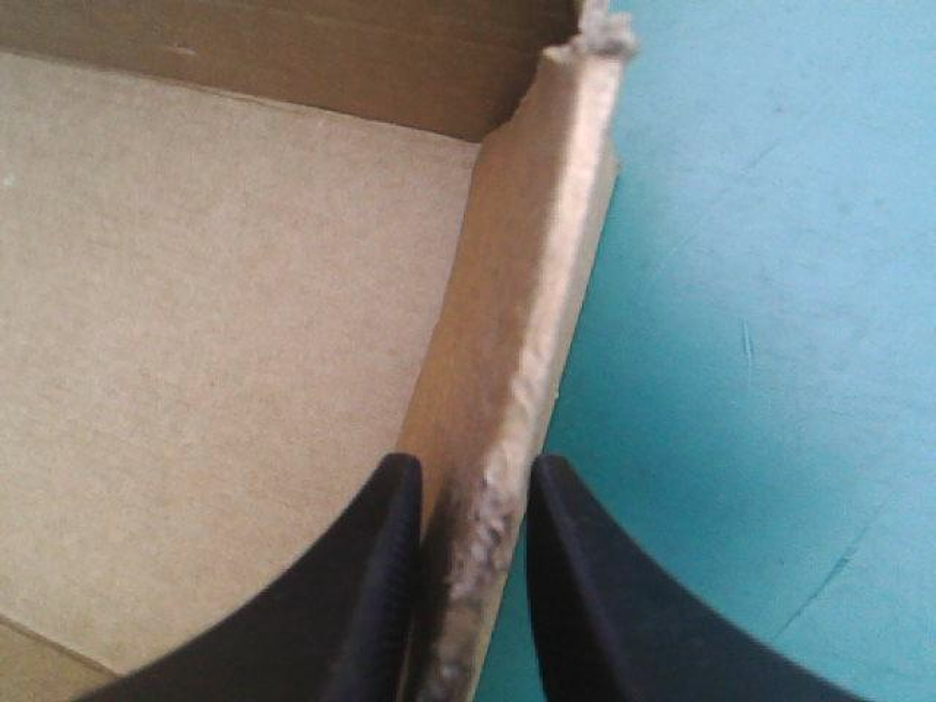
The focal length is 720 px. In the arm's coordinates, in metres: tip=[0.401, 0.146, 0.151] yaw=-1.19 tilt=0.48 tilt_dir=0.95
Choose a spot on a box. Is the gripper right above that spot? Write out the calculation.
Box: pixel (192, 337)
Spot straight below the gripper: (540, 451)
Offset right in the image ~ -0.101 m
Offset up in the image ~ 0.028 m
Image right, in the arm's axes = (cos(yaw), sin(yaw)) = (cos(-1.19), sin(-1.19)) = (0.372, -0.928)
Image up, in the arm's axes = (-sin(yaw), cos(yaw)) = (0.928, 0.372)
Move = offset right * image right + offset up * image up = -0.101 * (0.372, -0.928) + 0.028 * (0.928, 0.372) = (-0.012, 0.104) m
Target = tip + move = (0.401, 0.146) + (-0.012, 0.104) = (0.389, 0.250) m
Distance to move = sqrt((-0.012)**2 + 0.104**2) = 0.105 m
Lined up (within 0.02 m)? 0.105 >= 0.02, so no
